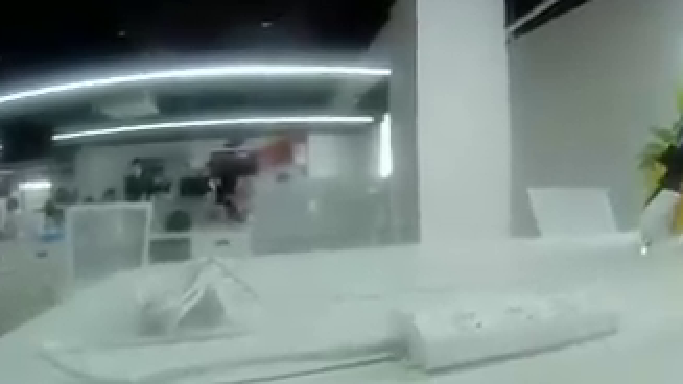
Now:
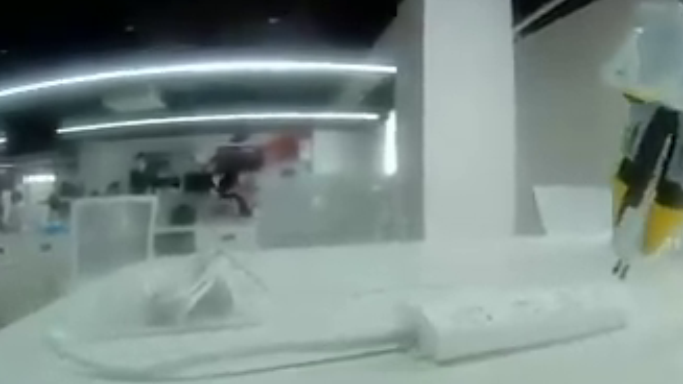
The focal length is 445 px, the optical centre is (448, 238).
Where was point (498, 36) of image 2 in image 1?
[491, 37]
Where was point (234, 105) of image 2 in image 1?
[229, 110]
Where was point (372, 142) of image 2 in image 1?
[367, 146]
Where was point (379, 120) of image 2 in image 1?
[373, 122]
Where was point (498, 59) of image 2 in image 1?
[491, 60]
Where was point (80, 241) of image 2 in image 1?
[75, 247]
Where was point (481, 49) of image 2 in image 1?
[474, 50]
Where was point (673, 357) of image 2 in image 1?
[669, 362]
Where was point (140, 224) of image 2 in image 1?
[135, 230]
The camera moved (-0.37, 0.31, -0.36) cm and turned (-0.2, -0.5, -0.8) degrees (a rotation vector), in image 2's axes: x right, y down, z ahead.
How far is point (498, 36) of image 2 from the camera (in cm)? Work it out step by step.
Same point in image 1: (491, 37)
Lens distortion: too large to triangulate
Estimated depth ~ 293.7 cm
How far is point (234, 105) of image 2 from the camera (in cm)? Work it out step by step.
Same point in image 1: (229, 110)
Lens distortion: too large to triangulate
Estimated depth ~ 389.9 cm
